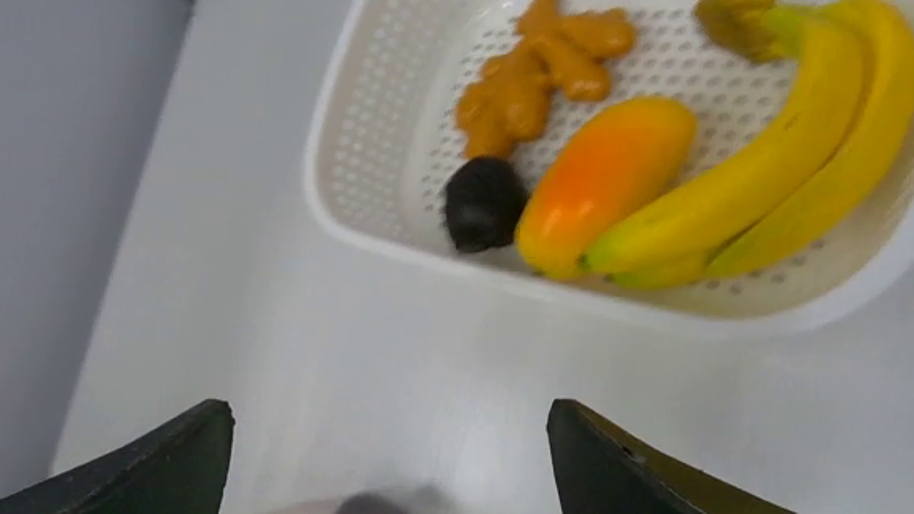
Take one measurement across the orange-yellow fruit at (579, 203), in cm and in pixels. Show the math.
Actual size ≈ 11.4 cm
Edges: (524, 260), (678, 102)
Size in pixels = sqrt((678 - 524)^2 + (260 - 102)^2) = 221 px
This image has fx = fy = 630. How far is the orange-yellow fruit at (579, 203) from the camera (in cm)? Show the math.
Distance = focal length * actual size / size in pixels = 630 * 11.4 / 221 = 32.5 cm
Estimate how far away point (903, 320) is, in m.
0.295
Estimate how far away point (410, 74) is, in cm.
47.0
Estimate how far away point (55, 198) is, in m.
0.739
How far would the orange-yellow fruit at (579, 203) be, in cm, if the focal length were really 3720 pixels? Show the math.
Distance = focal length * actual size / size in pixels = 3720 * 11.4 / 221 = 191.9 cm
